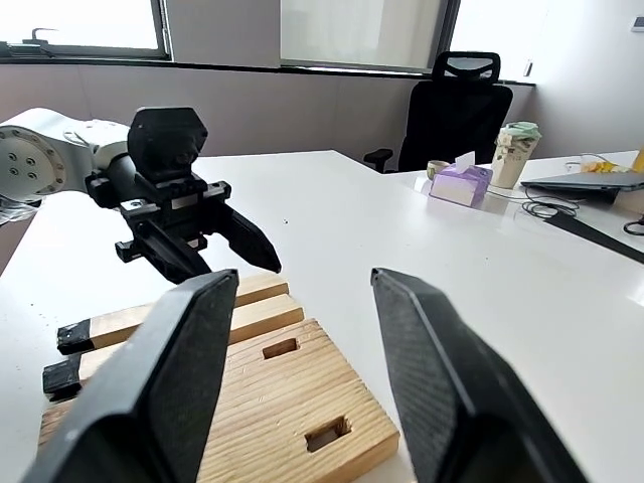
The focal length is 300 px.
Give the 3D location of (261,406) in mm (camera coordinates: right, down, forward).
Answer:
(-40, 107, 222)

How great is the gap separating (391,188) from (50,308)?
2.110 feet

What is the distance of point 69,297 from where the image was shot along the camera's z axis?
0.349 meters

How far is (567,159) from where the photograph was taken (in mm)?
1027

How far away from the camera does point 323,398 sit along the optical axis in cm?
22.9

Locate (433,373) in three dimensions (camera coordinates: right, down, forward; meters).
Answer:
(0.024, 0.023, 0.062)

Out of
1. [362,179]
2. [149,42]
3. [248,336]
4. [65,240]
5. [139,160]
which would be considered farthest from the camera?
[149,42]

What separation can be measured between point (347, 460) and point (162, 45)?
139.3cm

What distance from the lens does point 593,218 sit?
630mm

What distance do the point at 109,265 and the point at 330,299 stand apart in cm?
29.5

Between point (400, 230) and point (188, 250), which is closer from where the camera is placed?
point (188, 250)

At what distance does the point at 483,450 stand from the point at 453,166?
0.739 meters

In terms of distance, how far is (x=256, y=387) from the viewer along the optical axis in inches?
9.20

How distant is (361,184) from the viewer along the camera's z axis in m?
0.733

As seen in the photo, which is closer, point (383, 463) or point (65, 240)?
point (383, 463)

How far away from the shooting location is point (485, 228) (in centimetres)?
56.7

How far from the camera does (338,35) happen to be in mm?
1364

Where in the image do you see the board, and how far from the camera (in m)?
(252, 404), 0.223 m
